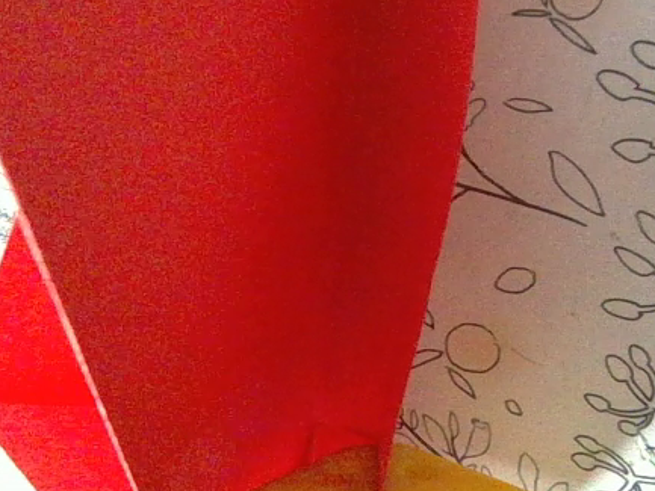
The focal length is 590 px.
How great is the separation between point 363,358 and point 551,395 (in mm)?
31

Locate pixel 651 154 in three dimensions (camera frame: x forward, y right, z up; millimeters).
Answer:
(77, 44, 12)

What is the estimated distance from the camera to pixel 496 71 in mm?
84

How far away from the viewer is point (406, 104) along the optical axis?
0.088m

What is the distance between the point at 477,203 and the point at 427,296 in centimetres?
1.7

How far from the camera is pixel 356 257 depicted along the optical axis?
0.097m

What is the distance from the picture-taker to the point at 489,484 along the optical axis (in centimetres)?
7.4

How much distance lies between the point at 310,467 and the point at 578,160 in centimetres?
5.7

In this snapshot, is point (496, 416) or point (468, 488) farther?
point (496, 416)

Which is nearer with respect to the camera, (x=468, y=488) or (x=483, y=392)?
(x=468, y=488)

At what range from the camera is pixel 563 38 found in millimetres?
79

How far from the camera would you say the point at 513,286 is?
3.54 inches

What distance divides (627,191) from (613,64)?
0.057ft

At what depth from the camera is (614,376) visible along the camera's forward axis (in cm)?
8.6

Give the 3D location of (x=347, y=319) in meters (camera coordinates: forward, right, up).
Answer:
(0.100, 0.003, -0.013)

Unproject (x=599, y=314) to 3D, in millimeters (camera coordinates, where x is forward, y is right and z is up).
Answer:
(85, 41, -10)

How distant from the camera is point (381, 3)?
84mm

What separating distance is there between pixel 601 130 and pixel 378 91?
3.2cm

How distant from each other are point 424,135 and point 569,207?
24mm

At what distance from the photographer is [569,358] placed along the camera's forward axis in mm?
89
